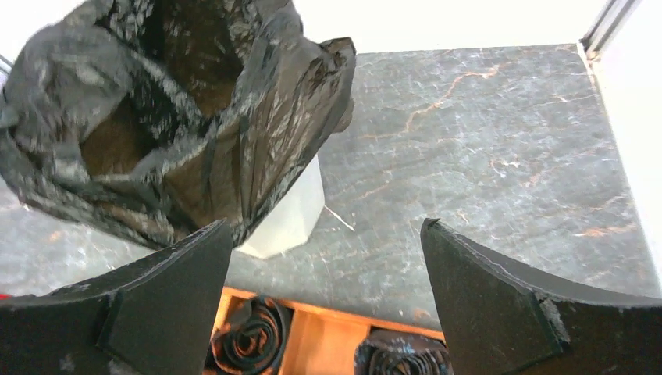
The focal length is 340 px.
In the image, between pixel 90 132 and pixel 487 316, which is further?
pixel 90 132

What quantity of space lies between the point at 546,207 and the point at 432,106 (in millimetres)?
217

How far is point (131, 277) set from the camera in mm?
83

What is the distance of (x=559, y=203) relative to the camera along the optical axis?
17.19 inches

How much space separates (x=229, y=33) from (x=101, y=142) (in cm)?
15.2

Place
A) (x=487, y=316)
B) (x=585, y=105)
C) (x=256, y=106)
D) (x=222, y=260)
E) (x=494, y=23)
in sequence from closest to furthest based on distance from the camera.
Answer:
(x=487, y=316), (x=222, y=260), (x=256, y=106), (x=585, y=105), (x=494, y=23)

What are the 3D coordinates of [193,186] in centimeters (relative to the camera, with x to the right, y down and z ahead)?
(-8.4, -0.1, 21.0)

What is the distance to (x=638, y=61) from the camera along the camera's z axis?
46.7cm

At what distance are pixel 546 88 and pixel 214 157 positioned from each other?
52.5 centimetres

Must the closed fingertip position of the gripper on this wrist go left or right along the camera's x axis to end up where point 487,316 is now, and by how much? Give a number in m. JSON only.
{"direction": "right", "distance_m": 0.043}

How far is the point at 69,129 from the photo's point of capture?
0.22 metres

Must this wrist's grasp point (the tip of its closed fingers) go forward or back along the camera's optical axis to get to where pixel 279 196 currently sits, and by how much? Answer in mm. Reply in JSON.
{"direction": "forward", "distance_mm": 101}

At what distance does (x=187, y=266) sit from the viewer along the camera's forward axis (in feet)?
0.34

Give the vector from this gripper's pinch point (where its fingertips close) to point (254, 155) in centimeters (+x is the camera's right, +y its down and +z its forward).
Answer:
(-4.8, -3.9, 7.3)

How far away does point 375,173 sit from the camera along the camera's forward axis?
0.50m

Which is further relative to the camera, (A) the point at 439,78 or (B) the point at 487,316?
(A) the point at 439,78

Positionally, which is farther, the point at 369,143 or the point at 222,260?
the point at 369,143

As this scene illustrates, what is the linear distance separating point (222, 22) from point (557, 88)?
491 millimetres

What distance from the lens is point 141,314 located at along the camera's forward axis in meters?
0.08

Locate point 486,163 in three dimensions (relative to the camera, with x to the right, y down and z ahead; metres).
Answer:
(0.223, -0.035, 0.476)

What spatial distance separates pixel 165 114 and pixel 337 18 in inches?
16.53

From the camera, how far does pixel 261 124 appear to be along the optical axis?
0.21m

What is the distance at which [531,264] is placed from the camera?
411 millimetres

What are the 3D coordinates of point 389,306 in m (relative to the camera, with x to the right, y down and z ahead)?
(0.074, 0.146, 0.416)

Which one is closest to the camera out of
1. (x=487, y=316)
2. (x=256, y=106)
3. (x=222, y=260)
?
(x=487, y=316)

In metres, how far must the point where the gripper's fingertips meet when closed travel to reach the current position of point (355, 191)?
0.34

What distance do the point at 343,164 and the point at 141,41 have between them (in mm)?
303
